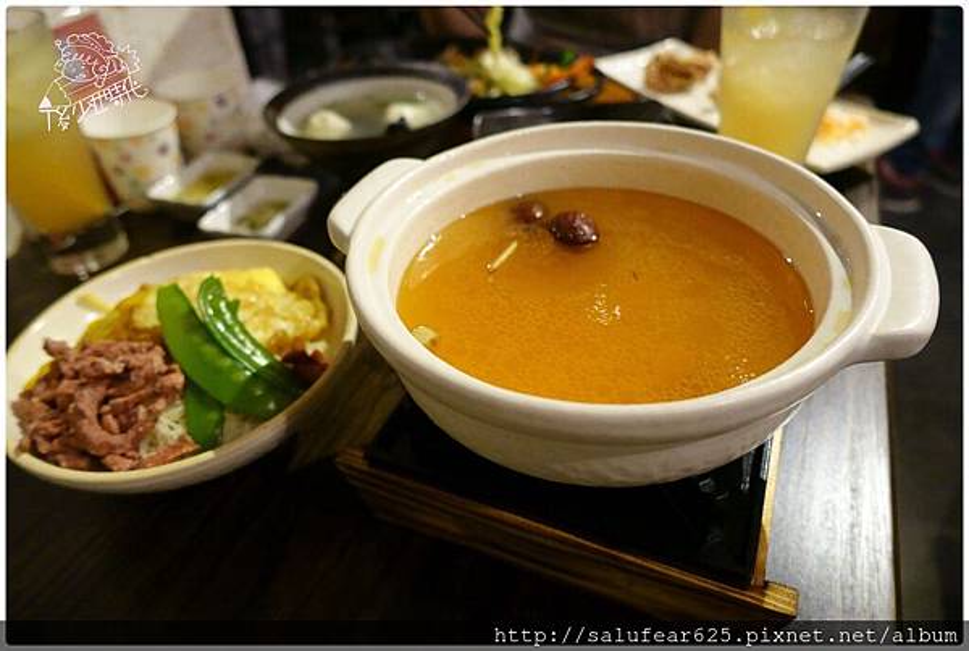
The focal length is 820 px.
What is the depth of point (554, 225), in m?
0.347
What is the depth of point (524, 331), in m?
0.305
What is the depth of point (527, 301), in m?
0.320
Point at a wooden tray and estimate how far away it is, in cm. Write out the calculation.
Location: (588, 524)
Endpoints: (336, 462), (795, 592)
Apparent size = √((795 - 336)² + (592 - 462)²) = 477 px
Physical size ≈ 17.7 cm
Depth = focal length · physical size / apparent size = 820 · 17.7 / 477 = 30.4 cm
